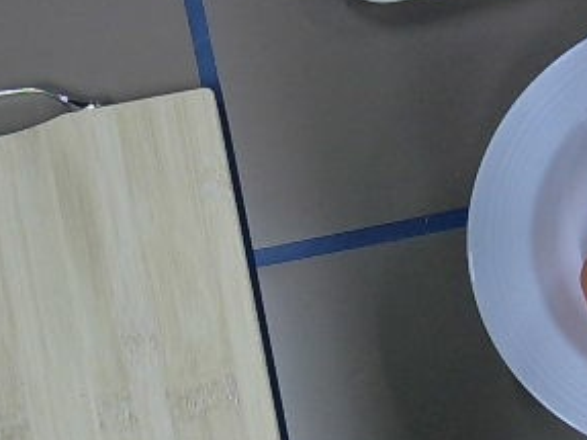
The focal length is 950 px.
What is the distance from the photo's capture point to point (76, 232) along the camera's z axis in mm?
511

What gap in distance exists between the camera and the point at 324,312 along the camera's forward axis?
517 mm

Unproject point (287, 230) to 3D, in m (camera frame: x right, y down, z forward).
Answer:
(-0.003, 0.006, 0.518)

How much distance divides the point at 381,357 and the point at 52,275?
0.18 m

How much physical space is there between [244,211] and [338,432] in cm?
13.2

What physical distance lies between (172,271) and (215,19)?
138 mm

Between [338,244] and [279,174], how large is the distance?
0.163ft

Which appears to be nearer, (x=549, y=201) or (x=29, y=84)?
(x=549, y=201)

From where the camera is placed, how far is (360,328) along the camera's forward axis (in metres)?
0.52

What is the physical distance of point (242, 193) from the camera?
20.39 inches

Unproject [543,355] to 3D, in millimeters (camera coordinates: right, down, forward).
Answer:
(128, 70, 486)

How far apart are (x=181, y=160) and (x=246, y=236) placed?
54mm

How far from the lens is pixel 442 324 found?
20.38 inches

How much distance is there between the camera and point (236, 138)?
518 mm

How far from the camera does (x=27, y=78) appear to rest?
0.52m

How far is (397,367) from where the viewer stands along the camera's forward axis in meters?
0.52

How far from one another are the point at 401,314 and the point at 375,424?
62 mm

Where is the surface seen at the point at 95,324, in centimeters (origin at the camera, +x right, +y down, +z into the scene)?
(-10.7, 5.7, 51.0)

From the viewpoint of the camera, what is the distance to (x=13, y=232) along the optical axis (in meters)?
0.51
